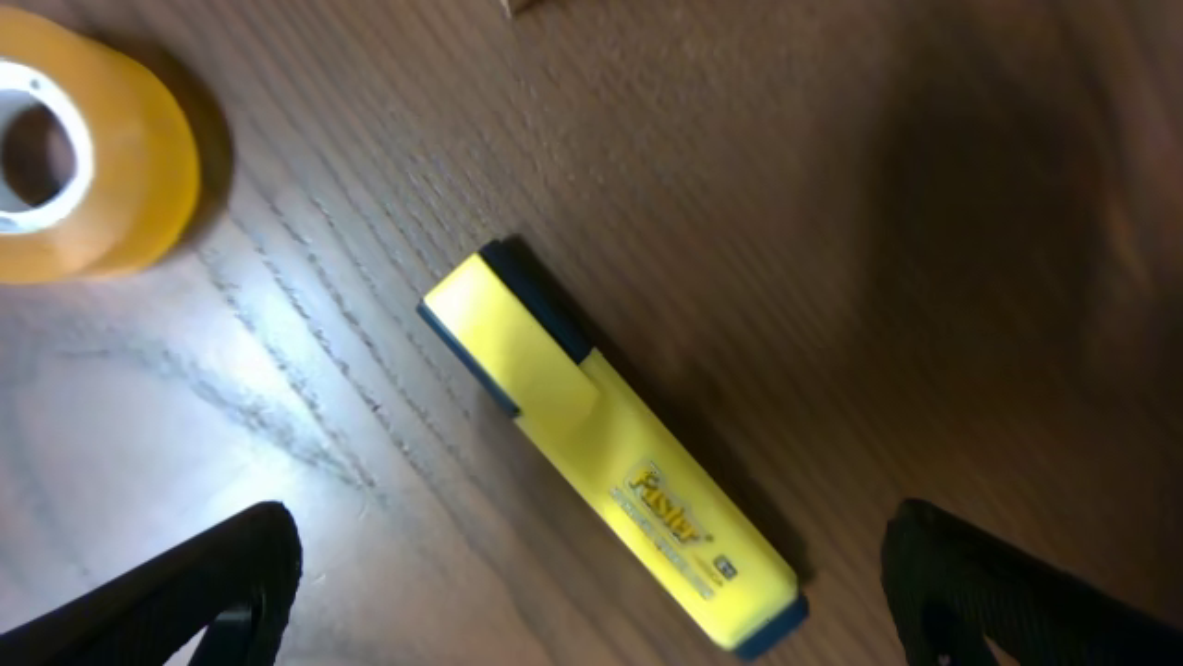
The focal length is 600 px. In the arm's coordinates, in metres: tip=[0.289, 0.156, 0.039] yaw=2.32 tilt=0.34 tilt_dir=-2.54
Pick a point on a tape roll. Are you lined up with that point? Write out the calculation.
Tape roll: pixel (104, 228)
Going straight down, the gripper lands at: (577, 470)
Offset right in the picture ≈ -0.097 m
Offset up in the picture ≈ 0.052 m
Picture right, in the arm's axes = (cos(yaw), sin(yaw)) = (cos(2.32), sin(2.32)) = (-0.681, 0.732)
Picture up, in the arm's axes = (-sin(yaw), cos(yaw)) = (-0.732, -0.681)
Move = offset right × picture right + offset up × picture up = -0.097 × (-0.681, 0.732) + 0.052 × (-0.732, -0.681) = (0.028, -0.106) m
Goal = tip + move = (0.289, 0.156) + (0.028, -0.106) = (0.317, 0.050) m
Length of the move = √(0.028² + (-0.106)²) = 0.110 m
Lined up (within 0.02 m)? 0.110 ≥ 0.02, so no
